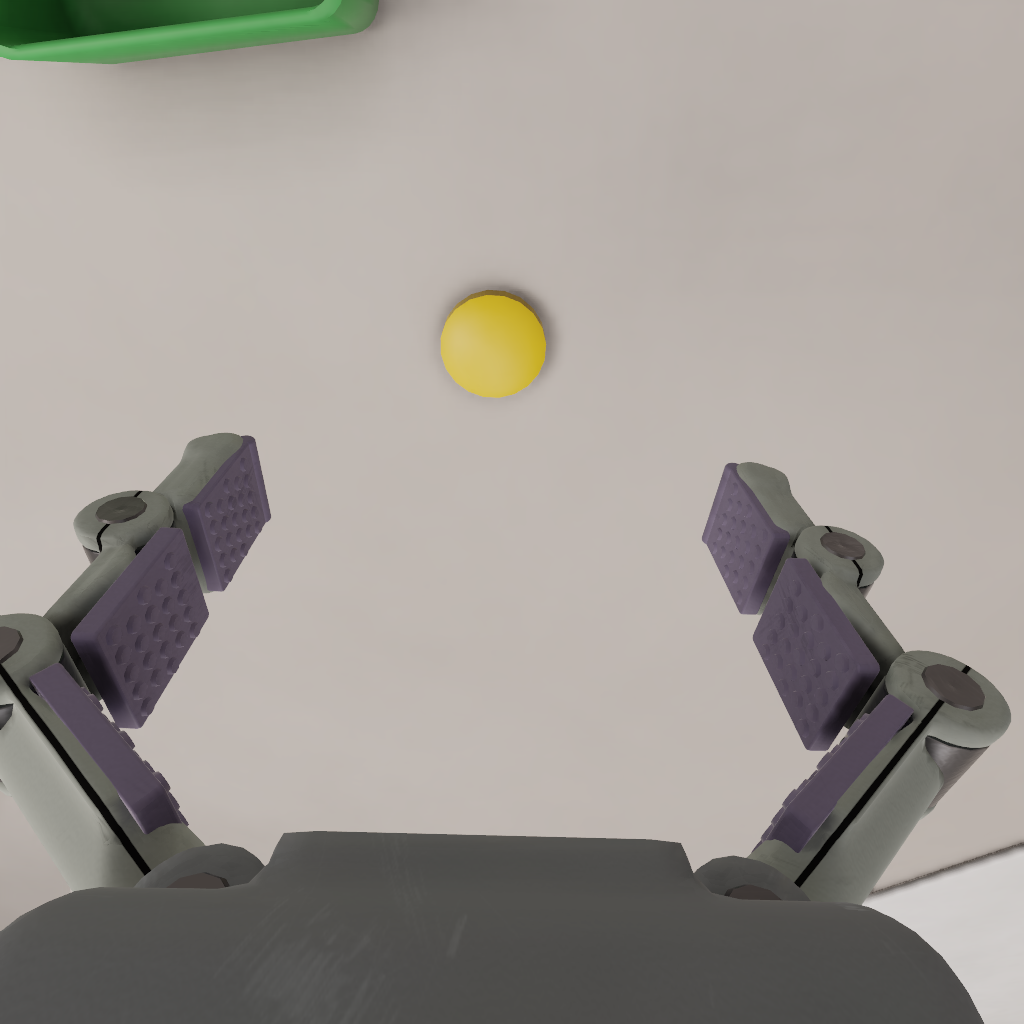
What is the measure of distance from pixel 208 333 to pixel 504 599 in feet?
0.65

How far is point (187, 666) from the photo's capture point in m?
0.38

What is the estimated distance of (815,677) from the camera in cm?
9.8

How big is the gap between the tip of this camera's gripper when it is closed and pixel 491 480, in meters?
0.15

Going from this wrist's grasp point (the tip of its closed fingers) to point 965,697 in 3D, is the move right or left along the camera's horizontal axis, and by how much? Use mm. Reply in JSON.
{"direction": "right", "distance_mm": 68}

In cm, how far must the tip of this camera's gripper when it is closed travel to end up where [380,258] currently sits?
13.7

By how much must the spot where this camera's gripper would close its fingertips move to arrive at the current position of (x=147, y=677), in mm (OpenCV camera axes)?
(-55, 33, -45)

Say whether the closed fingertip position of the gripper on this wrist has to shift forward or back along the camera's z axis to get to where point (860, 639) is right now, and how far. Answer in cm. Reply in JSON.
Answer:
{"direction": "back", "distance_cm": 4.8}

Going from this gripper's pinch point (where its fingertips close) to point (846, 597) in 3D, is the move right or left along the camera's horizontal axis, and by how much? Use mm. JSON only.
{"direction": "right", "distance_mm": 61}

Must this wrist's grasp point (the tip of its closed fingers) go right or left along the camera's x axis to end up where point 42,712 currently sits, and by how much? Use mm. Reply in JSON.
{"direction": "left", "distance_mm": 53}

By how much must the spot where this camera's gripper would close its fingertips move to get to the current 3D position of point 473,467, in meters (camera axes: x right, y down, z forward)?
(-0.014, -0.016, 0.146)

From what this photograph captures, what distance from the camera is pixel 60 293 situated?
238 millimetres

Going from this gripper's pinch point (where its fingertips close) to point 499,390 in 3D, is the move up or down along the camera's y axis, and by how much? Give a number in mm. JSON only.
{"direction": "up", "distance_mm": 46}

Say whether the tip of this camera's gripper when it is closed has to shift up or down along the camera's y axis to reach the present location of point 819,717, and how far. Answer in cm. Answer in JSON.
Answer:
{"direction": "down", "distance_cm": 4.0}

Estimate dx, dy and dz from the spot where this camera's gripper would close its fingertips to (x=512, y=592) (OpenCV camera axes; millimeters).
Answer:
(5, 52, 196)

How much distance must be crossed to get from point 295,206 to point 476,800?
433 mm

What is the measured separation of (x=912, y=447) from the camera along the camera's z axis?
0.28 meters

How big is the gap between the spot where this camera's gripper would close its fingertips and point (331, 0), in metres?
0.13

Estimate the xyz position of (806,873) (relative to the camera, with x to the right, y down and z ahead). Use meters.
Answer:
(0.034, 0.042, 0.069)

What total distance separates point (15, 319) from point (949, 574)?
0.47 m
